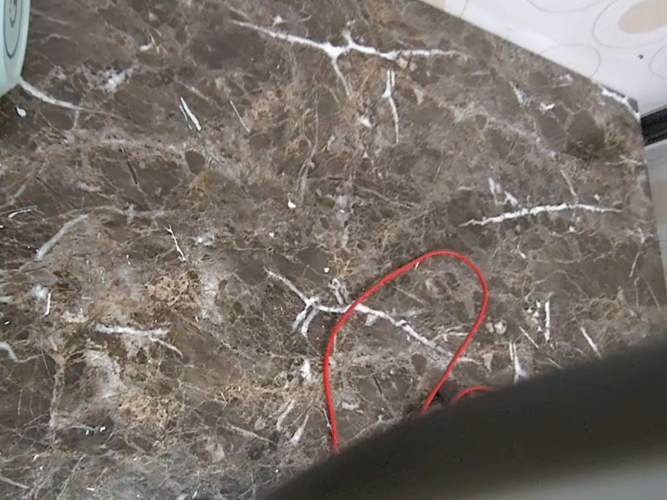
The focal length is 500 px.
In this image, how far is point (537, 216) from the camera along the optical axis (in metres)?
0.589

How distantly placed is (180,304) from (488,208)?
34.0cm

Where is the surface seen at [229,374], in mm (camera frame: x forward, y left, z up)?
(346, 75, -82)

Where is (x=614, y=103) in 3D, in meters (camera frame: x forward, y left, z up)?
(0.730, -0.349, 0.177)

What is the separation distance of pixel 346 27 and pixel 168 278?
28.7 centimetres

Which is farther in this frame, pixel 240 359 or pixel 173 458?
pixel 240 359

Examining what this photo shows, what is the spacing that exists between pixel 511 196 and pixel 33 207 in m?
0.466

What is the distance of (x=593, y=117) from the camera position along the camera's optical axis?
69.6 centimetres

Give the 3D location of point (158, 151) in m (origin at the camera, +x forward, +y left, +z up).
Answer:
(0.343, 0.127, 0.066)

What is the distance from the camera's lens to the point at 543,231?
590 millimetres

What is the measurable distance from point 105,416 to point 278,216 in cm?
18.7

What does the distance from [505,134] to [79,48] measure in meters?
0.443

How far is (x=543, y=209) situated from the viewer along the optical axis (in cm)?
59.8

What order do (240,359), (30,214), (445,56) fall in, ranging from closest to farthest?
(30,214) < (240,359) < (445,56)

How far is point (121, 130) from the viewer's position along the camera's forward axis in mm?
328

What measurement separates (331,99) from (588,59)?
390 mm

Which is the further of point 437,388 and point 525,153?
point 525,153

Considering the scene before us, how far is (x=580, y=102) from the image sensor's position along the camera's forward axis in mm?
684

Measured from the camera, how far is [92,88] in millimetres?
322

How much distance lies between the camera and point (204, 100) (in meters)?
0.373

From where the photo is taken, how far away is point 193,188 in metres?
0.354

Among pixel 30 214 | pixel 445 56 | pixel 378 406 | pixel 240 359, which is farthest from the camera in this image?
pixel 445 56

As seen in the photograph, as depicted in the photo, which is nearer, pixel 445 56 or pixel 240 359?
pixel 240 359
